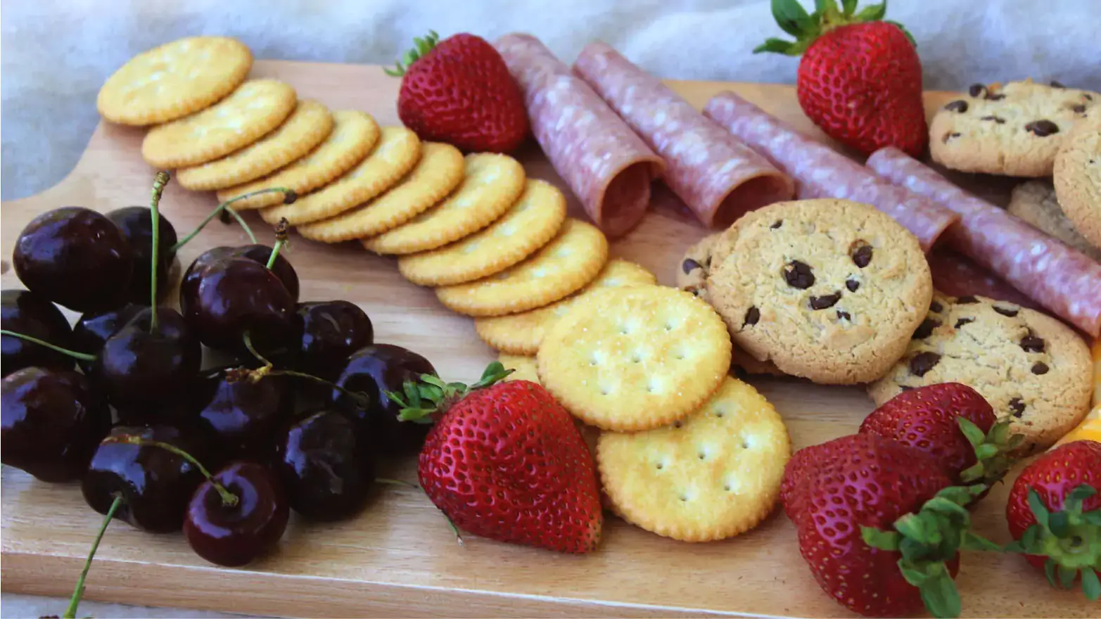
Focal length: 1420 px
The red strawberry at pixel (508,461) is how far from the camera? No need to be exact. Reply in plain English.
Measured from the camera, the red strawberry at pixel (508,461) is 32 cm away.
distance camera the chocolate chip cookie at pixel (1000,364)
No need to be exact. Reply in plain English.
The camera's distance to the chocolate chip cookie at pixel (1000,364) comes out to 36 cm.
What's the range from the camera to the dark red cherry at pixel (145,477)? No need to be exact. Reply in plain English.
As far as I can tell, the dark red cherry at pixel (145,477) is 32 cm from the camera.
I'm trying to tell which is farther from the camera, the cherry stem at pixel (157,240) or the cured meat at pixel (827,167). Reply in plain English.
Of the cherry stem at pixel (157,240) and the cured meat at pixel (827,167), the one farther from the camera is the cured meat.
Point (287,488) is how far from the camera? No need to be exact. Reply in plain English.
In camera coordinates, point (287,488) has a depth of 33 cm.
